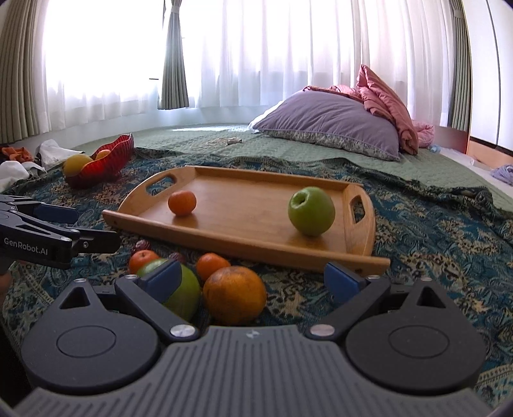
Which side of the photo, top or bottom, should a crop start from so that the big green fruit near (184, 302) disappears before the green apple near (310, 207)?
Bottom

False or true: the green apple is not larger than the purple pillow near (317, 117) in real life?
True

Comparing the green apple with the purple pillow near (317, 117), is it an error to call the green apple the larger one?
Yes

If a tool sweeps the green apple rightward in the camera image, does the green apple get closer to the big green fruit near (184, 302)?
No

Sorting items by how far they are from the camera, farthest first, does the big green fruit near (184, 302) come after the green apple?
Yes

